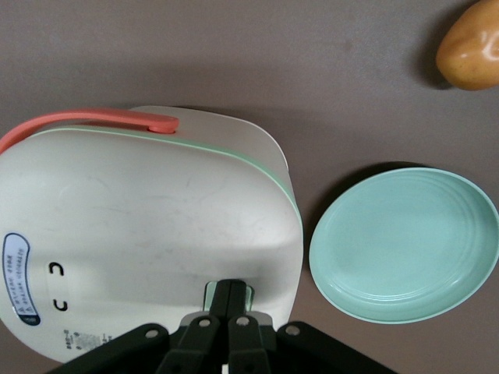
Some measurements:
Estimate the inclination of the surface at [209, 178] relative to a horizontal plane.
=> Around 50 degrees.
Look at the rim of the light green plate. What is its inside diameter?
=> Around 18.7 cm.
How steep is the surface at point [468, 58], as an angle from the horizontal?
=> Around 30 degrees.
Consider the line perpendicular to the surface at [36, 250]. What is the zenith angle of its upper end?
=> Around 2 degrees.
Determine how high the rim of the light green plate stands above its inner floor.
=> Around 1.8 cm.
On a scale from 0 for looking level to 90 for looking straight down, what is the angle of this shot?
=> Around 68 degrees.
